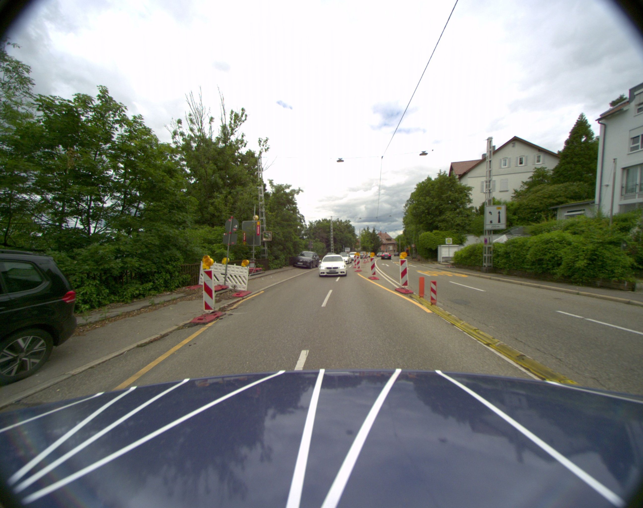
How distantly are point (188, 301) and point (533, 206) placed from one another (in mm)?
35312

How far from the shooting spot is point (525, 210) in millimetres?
26689

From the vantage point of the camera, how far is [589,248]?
9083 millimetres

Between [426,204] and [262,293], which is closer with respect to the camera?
[262,293]

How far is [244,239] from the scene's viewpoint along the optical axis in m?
14.4

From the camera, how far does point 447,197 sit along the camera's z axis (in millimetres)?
30693

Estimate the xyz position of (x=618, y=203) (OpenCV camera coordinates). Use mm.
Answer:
(24051, -4346, 18351)

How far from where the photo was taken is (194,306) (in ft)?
23.2

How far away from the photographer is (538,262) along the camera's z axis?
11.6m

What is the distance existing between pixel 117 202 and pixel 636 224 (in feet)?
83.7

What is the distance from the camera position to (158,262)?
7914mm

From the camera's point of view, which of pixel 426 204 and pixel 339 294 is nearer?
pixel 339 294

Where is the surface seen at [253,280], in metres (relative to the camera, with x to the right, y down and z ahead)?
(-3.91, 1.34, 12.77)

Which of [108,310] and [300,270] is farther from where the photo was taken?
[300,270]

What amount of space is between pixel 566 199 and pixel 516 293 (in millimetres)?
26305

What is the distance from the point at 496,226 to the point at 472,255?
3873 mm

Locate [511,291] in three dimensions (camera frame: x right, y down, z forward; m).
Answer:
(8.15, 1.51, 9.77)

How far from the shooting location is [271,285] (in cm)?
1186

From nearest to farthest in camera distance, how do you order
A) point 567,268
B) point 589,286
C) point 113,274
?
point 113,274, point 589,286, point 567,268

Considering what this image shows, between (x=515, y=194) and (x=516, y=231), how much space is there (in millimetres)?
14665

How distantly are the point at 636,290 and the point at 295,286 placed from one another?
14.1 m

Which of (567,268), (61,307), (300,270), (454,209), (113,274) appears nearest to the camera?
(61,307)

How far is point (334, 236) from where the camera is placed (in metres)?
54.9
